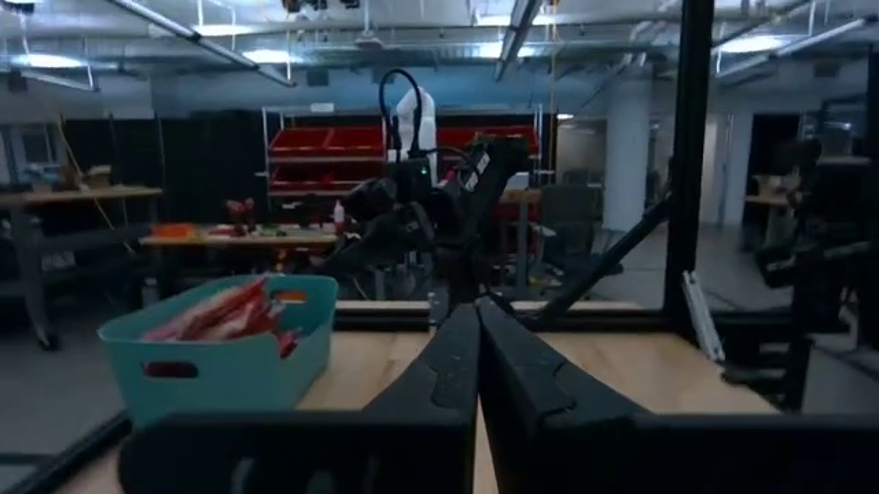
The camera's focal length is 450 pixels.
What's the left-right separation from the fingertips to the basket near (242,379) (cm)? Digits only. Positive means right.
-20.6
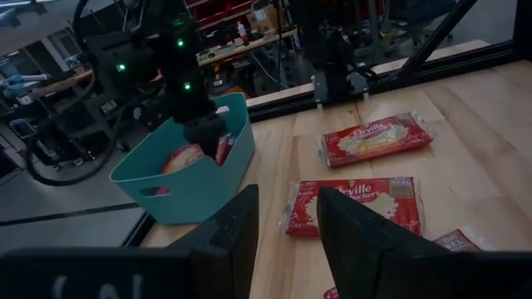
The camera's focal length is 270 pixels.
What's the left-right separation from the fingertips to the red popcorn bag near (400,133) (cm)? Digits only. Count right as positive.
+20.8
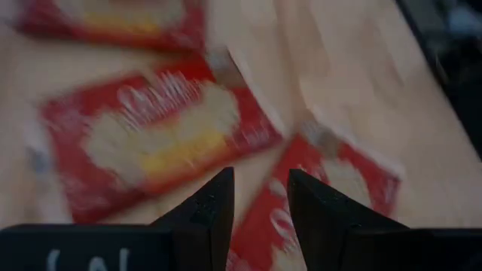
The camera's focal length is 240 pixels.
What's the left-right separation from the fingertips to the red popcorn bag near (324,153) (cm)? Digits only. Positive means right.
+6.3
